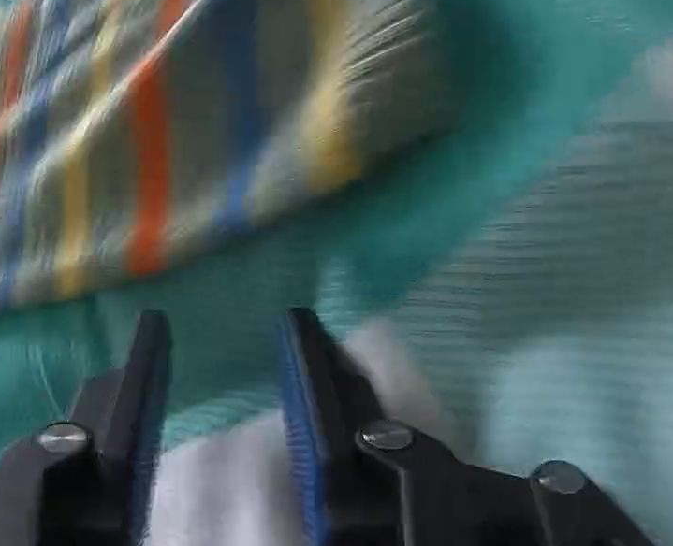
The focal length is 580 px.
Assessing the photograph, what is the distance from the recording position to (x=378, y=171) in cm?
10.4

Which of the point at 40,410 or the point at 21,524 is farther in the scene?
the point at 40,410

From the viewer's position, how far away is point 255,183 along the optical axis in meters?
0.115

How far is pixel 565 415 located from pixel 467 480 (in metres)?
0.018

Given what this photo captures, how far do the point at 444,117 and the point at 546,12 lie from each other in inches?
1.08

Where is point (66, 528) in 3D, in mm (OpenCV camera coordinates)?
(-33, 36, 66)

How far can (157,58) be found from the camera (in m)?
0.134

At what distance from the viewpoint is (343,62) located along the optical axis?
11.0 centimetres

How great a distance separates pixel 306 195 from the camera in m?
0.110

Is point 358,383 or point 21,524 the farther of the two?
point 358,383

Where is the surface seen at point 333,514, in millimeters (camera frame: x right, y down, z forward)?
(1, 31, 71)

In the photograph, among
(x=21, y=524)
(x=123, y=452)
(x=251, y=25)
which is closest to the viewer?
(x=21, y=524)

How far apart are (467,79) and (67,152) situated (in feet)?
0.361

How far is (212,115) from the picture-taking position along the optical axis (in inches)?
4.86

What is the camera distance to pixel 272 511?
0.320ft

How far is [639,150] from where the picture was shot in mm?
80

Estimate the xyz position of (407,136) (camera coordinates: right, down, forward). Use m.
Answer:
(0.013, -0.024, 0.102)

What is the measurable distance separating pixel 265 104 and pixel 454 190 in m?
0.046

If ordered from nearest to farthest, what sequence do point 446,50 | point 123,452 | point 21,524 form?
point 21,524 < point 123,452 < point 446,50

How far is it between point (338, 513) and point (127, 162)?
10.1 cm

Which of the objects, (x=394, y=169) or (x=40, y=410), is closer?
(x=394, y=169)

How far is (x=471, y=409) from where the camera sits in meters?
0.087
